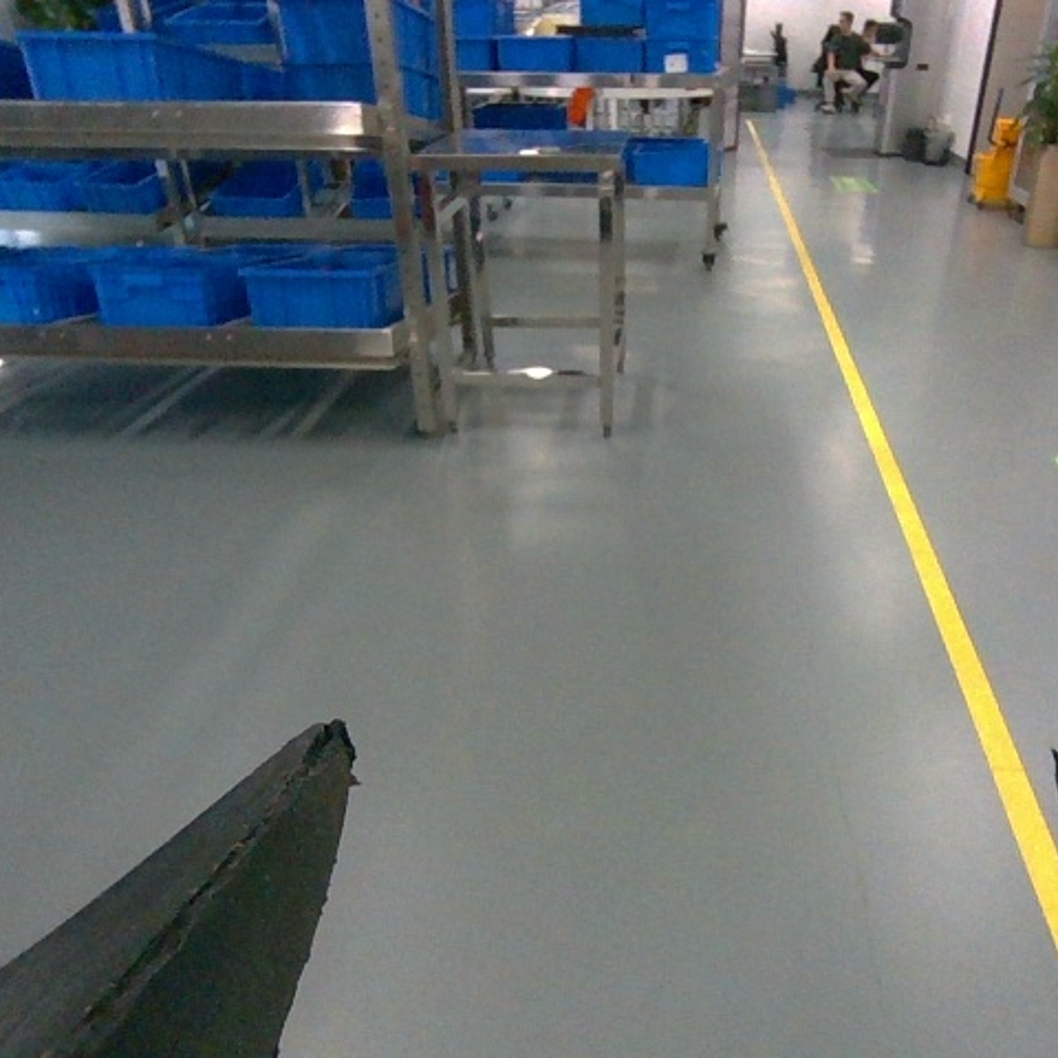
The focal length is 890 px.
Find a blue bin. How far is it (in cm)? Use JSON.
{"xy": [336, 287], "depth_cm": 229.3}
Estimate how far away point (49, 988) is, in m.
0.06
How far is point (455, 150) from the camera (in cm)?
232.2
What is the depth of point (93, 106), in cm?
208.0
